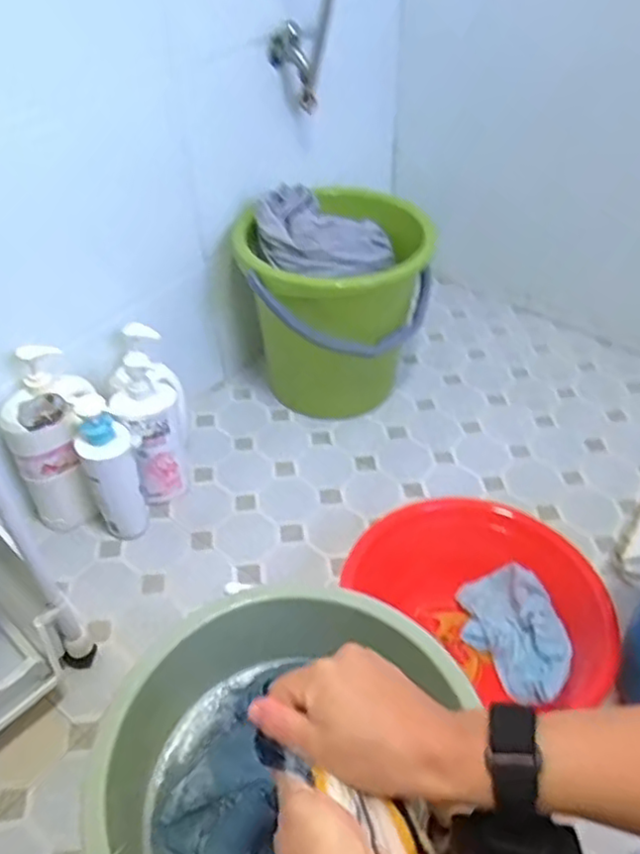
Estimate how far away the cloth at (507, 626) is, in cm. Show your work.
Edge pixels: (483, 576), (549, 704)
Physical span ≈ 19.1 cm
Apparent span = √((549 − 483)² + (704 − 576)²) = 144 px
Focal length ≈ 660 px
Distance = focal length × physical span / apparent span = 660 × 19.1 / 144 = 87.5 cm
